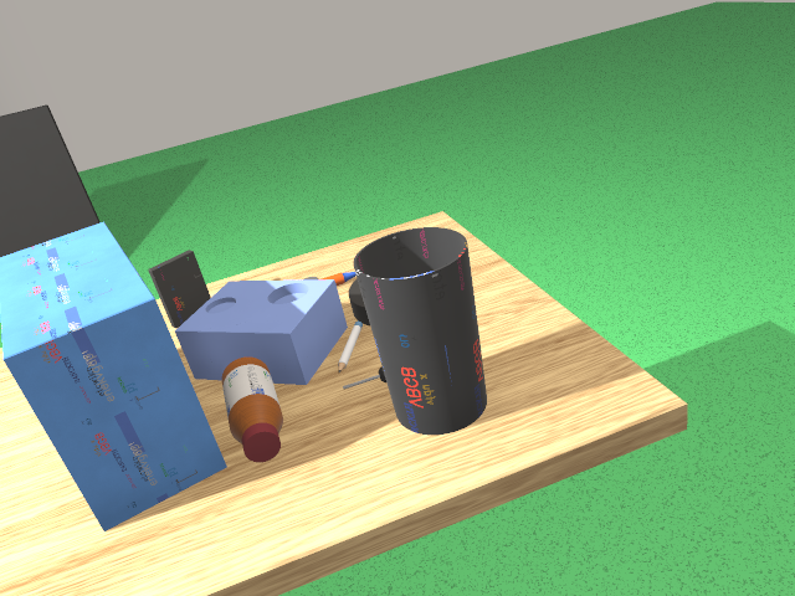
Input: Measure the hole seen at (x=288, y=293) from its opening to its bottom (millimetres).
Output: 12
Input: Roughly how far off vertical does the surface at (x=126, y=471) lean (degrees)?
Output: 0
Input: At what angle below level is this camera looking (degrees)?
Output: 28
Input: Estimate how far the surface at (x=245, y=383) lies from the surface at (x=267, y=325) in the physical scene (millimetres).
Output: 72
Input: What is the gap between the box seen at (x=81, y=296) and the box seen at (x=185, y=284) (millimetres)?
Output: 58
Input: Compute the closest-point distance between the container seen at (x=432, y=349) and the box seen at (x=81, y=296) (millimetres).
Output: 145
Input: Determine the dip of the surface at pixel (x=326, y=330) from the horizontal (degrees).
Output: 90
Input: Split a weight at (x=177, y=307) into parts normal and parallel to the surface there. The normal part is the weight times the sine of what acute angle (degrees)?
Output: 0
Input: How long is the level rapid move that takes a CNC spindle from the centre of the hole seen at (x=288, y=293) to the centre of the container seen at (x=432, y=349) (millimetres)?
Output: 204
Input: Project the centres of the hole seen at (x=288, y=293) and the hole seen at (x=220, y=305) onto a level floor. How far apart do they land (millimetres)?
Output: 74
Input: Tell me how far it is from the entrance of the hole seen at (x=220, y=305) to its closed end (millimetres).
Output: 6
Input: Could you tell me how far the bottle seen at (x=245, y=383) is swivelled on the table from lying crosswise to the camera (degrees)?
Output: 71
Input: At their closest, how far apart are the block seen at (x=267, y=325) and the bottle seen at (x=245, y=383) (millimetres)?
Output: 8
